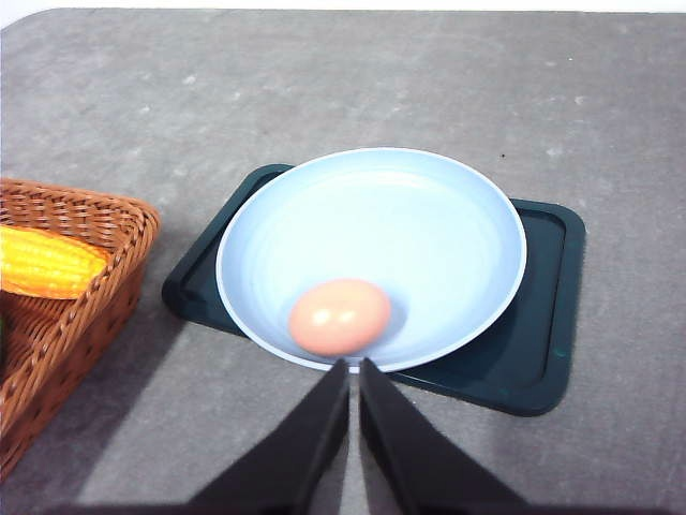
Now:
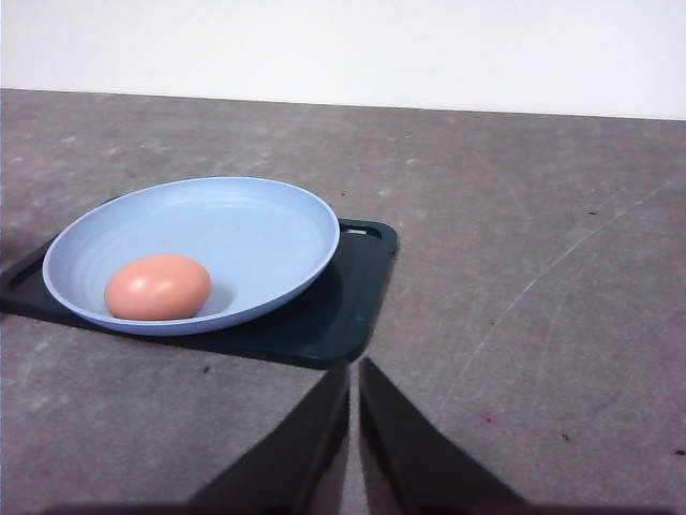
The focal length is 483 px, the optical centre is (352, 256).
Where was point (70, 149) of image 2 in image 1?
[194, 94]
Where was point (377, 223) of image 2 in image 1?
[559, 207]
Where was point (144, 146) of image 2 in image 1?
[267, 87]
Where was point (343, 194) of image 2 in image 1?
[503, 155]
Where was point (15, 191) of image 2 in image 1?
[154, 155]
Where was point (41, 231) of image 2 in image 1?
[192, 211]
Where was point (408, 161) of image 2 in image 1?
[577, 100]
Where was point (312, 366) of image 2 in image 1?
[510, 412]
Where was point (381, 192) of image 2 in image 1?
[550, 151]
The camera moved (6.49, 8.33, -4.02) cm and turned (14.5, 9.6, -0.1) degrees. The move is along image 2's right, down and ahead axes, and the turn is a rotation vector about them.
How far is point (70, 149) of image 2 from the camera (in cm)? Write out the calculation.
Match in image 1: (194, 94)
Lens distortion: small
With the camera's turn undone = (194, 94) rotated by (-14.5, -9.6, 0.1) degrees = (109, 215)
Shift in y = 215 - 149 = 66 px
Pixels from centre = 215 - 256 = -41 px
Depth = (focal length * move down - pixels from centre * move ahead) / shift = (483 * 8.33 - (-41) * (-4.02)) / 66 = (4023.39 - 164.82) / 66 = 3858.57 / 66 = 58.5 cm
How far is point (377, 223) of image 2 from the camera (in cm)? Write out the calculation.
Match in image 1: (559, 207)
Lens distortion: small
With the camera's turn undone = (559, 207) rotated by (-14.5, -9.6, 0.1) degrees = (469, 330)
Shift in y = 330 - 223 = 107 px
Pixels from centre = 330 - 256 = 74 px
Depth = (focal length * move down - pixels from centre * move ahead) / shift = (483 * 8.33 - 74 * (-4.02)) / 107 = (4023.39 - (-297.48)) / 107 = 4320.87 / 107 = 40.4 cm
